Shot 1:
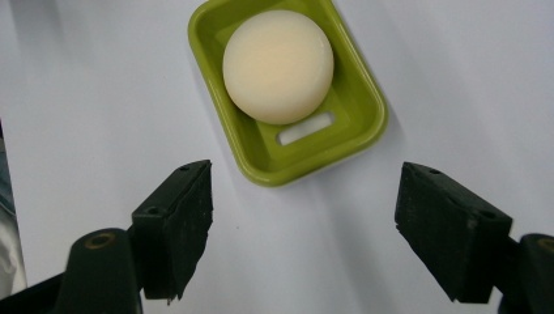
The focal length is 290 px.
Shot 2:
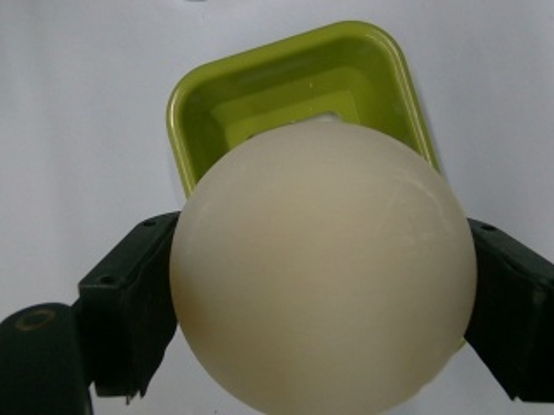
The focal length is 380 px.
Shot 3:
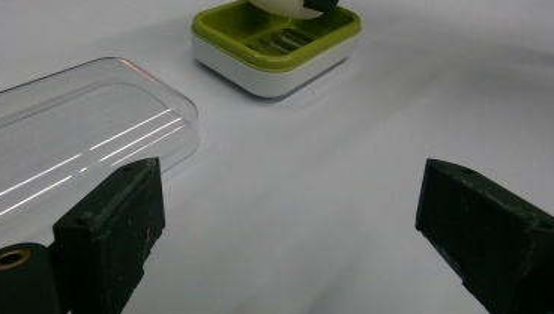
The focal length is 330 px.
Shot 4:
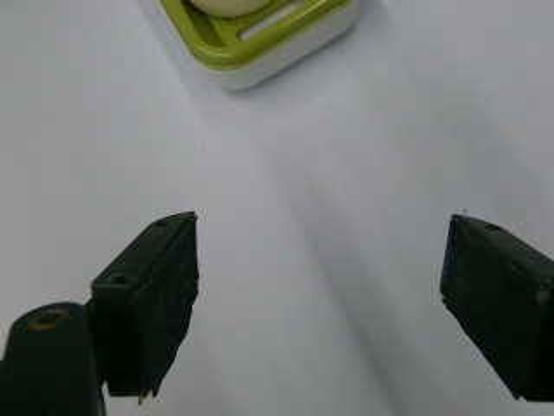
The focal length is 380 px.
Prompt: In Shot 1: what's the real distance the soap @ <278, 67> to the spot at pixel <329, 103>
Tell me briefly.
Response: Looks like 5.0 cm.

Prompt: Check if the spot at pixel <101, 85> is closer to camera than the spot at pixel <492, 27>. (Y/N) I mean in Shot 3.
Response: Y

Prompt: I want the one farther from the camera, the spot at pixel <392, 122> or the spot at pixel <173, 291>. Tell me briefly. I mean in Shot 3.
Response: The spot at pixel <392, 122>, it's more distant.

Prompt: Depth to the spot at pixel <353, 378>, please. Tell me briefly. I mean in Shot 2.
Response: About 7.4 cm from the camera.

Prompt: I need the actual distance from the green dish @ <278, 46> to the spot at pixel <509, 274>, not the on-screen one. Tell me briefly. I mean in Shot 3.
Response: The distance is about 25.5 cm.

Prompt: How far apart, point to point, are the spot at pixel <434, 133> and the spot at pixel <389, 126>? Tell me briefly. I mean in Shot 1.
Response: Looks like 2.9 cm.

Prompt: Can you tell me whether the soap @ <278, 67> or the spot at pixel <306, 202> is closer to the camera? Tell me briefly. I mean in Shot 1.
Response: The soap @ <278, 67>, it seems.

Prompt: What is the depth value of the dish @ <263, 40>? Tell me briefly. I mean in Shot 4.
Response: Looks like 17.4 cm.

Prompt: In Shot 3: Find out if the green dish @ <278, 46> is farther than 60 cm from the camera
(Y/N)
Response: N

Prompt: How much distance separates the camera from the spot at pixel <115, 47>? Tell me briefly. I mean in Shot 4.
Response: It's roughly 23.1 cm from the lens.

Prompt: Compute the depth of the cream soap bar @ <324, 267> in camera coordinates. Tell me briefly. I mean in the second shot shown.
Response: The camera is 7.1 cm from the cream soap bar @ <324, 267>.

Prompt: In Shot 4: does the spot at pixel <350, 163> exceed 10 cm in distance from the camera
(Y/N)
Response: Y

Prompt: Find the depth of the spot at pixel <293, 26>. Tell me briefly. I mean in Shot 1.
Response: That's 16.3 cm.

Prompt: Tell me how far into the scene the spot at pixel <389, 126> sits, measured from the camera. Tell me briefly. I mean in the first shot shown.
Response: Roughly 19.4 cm.

